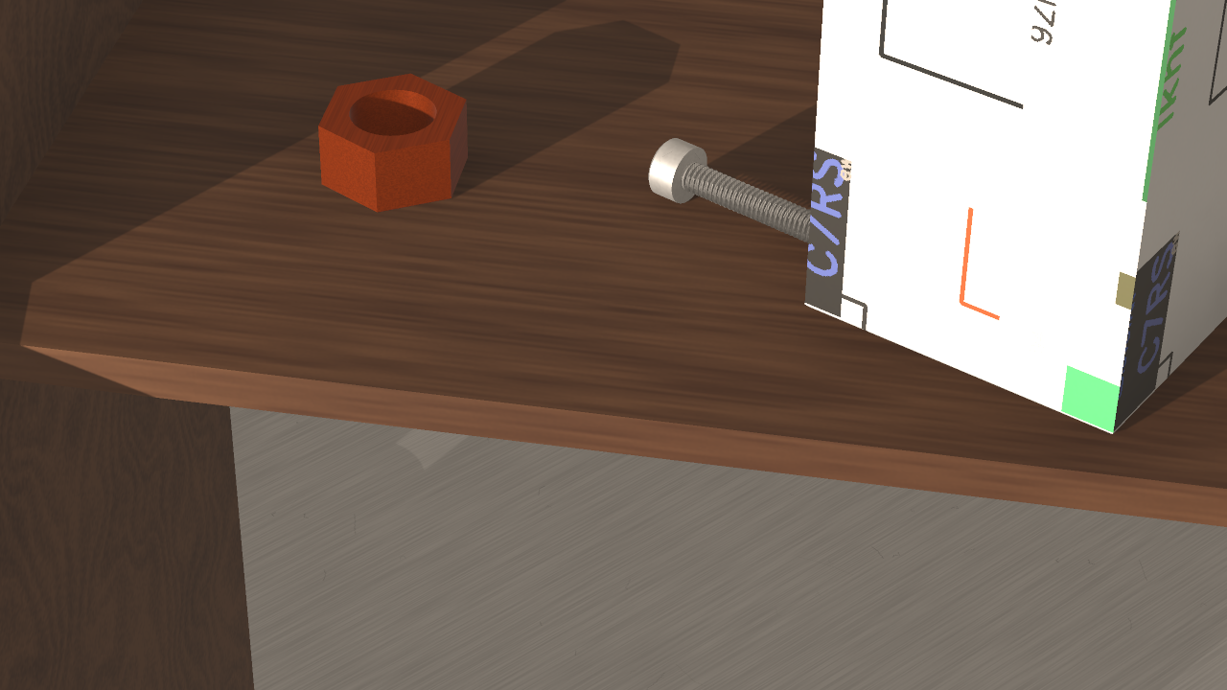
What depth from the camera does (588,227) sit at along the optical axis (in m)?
0.542

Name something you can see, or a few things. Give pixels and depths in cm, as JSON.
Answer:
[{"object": "bolt", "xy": [693, 176], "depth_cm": 54.3}]

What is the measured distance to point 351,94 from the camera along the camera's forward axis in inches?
21.81

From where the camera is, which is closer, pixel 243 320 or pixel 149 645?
pixel 243 320

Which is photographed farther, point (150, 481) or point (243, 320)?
point (150, 481)

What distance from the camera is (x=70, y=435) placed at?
595 mm

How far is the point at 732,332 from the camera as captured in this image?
1.692ft

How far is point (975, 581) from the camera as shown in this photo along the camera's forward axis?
87.7 centimetres

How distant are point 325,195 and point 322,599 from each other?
0.336 meters

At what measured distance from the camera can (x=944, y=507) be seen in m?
0.905

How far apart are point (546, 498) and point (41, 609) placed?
1.086ft

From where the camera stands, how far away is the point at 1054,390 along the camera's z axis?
0.495 m

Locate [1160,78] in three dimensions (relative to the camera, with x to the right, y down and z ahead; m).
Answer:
(0.086, -0.042, 0.450)

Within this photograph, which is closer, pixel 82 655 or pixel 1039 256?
pixel 1039 256

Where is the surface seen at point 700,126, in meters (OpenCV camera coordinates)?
(0.017, -0.044, 0.572)

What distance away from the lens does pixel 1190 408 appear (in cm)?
49.9

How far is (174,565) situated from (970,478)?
25.7cm

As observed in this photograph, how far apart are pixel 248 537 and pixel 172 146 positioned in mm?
342
